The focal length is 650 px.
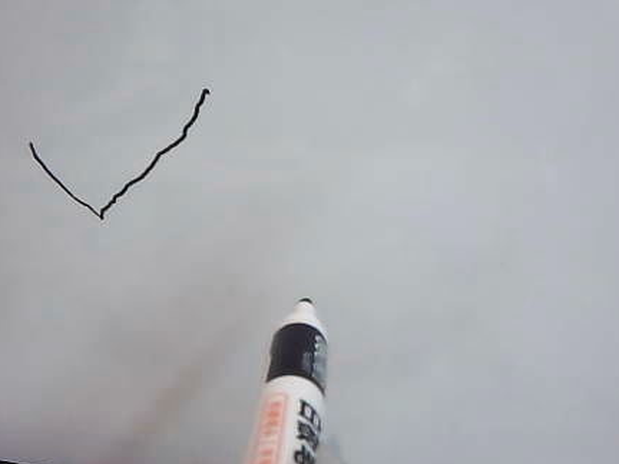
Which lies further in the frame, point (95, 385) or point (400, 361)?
point (95, 385)

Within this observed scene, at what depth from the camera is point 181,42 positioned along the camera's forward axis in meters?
0.288

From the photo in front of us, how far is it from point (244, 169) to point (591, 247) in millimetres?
158

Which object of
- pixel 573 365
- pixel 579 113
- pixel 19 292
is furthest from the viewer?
pixel 19 292

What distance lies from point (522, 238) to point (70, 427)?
0.299 m

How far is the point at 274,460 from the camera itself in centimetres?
11.0

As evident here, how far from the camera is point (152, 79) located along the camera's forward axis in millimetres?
300

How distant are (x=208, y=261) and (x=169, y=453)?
14.0 centimetres

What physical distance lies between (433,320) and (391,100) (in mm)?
108

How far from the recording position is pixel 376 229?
30.1cm

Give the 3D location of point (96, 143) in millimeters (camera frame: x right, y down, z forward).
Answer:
(-104, -43, 323)

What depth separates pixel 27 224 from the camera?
0.355m

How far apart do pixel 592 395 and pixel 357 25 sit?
0.666 feet

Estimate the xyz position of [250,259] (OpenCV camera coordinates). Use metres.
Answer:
(-0.030, 0.014, 0.326)

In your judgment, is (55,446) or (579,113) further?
(55,446)

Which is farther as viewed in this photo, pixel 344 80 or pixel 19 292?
pixel 19 292

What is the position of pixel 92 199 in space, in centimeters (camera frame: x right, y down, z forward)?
(-11.1, -1.6, 33.8)

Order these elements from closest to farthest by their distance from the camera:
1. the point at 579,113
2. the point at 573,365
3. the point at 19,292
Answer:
1. the point at 579,113
2. the point at 573,365
3. the point at 19,292

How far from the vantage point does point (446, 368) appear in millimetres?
322

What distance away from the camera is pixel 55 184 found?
0.340 metres

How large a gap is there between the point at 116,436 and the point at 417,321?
0.209 metres

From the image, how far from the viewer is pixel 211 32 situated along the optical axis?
0.927ft

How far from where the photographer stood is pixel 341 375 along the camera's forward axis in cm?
34.1
